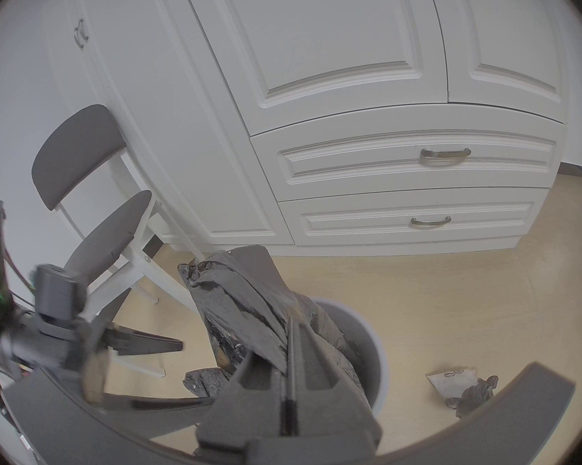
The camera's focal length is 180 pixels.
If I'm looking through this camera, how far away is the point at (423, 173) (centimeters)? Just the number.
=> 31.5
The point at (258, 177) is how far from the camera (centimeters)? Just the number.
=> 43.1
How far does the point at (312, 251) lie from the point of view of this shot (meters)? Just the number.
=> 0.619
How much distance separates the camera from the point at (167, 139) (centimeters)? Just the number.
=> 38.9
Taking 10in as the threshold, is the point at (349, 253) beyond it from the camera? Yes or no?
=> Yes
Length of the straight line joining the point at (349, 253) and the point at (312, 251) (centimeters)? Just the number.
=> 12.7
